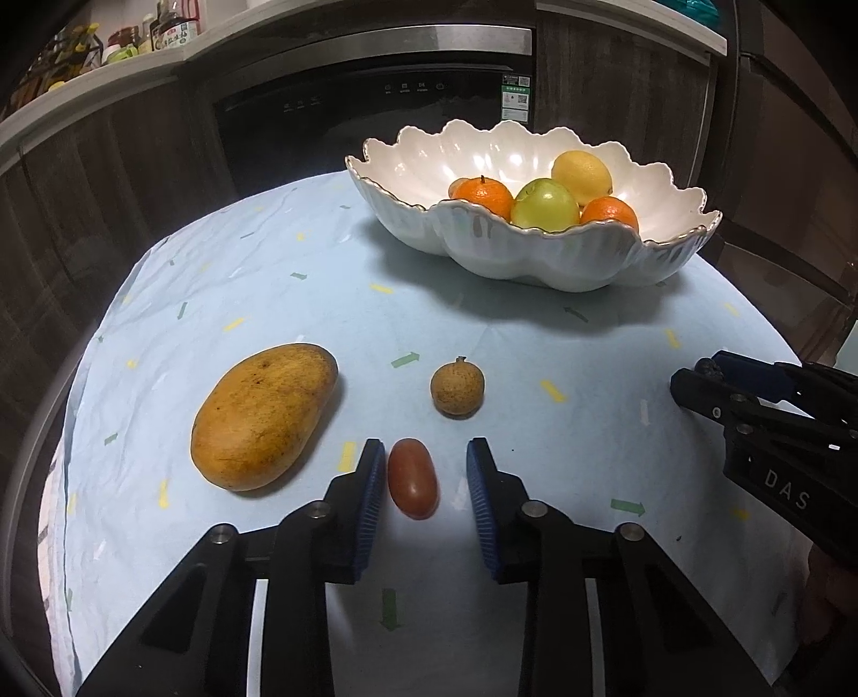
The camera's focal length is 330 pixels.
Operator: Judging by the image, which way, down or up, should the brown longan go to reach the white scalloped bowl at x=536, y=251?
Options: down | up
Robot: up
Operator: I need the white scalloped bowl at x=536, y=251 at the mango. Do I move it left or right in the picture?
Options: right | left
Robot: left
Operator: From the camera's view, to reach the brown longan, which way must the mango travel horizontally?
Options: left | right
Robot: right
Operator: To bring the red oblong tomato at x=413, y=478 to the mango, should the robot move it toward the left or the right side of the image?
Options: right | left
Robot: left
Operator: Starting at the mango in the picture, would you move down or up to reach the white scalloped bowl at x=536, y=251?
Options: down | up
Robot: up
